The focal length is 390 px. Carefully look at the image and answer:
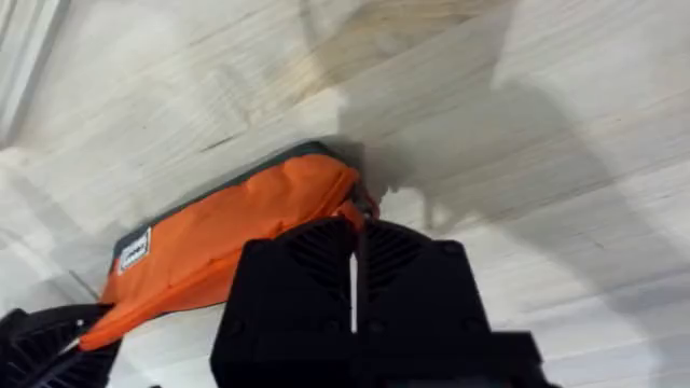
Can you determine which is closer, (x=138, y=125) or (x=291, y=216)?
(x=291, y=216)

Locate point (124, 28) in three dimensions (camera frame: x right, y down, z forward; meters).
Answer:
(-0.153, -0.109, 0.267)

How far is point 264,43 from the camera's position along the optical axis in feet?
0.847

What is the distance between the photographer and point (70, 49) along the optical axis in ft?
0.917

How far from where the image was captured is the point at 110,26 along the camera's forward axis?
0.268 metres

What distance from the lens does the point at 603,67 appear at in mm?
235

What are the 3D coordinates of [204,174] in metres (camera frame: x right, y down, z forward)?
(-0.113, -0.011, 0.307)

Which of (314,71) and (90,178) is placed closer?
(314,71)

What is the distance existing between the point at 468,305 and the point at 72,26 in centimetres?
31.1

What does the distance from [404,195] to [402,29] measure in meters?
0.114

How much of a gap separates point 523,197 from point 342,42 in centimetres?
16.3

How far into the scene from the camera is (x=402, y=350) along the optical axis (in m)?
0.101

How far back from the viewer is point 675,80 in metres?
0.233

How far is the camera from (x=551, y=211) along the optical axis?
0.279 meters

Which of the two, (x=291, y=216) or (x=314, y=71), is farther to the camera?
(x=314, y=71)

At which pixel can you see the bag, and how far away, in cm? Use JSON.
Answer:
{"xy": [238, 233], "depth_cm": 24.0}

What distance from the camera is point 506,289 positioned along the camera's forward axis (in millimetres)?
312

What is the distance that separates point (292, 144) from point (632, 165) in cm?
22.8
